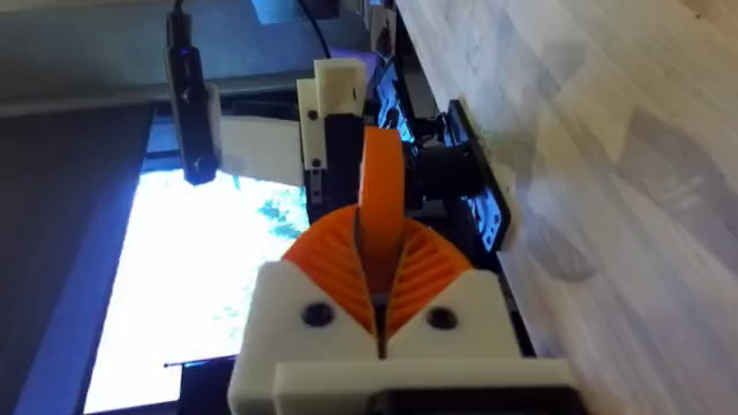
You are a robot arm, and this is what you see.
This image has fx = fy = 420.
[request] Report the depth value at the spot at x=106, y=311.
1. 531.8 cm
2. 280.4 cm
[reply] 2
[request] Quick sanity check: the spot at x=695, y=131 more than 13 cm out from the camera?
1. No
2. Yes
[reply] 2
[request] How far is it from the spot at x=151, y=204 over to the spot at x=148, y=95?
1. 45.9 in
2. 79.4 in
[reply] 1
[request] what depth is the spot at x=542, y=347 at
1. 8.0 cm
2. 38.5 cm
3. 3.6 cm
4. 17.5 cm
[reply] 2
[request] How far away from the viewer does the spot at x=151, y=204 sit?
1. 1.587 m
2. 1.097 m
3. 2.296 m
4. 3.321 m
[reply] 4
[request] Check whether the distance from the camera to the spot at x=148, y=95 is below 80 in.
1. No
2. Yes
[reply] 1
